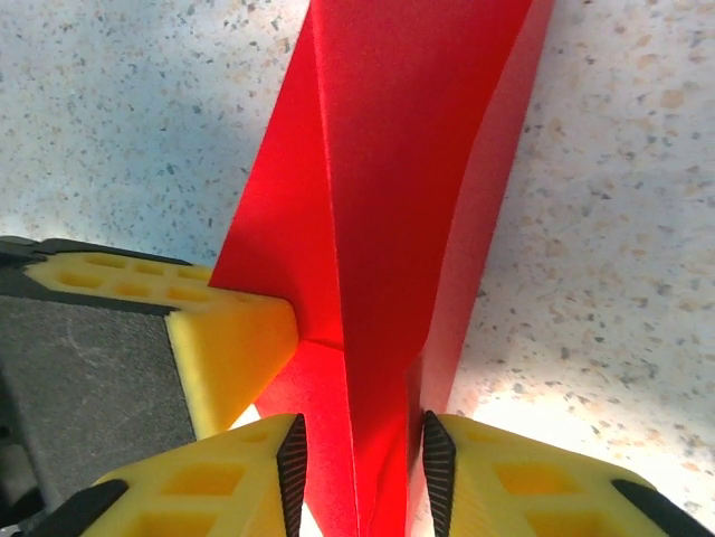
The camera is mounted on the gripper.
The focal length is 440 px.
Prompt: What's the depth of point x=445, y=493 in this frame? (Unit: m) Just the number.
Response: 0.083

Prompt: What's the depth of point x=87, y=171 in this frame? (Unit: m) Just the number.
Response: 0.199

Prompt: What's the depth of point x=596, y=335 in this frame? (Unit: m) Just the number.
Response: 0.109

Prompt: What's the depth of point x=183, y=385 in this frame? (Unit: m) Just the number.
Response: 0.095

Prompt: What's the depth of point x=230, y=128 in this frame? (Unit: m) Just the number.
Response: 0.156

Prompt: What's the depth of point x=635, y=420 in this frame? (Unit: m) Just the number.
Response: 0.107

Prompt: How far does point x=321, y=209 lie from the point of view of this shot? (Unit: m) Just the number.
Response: 0.113

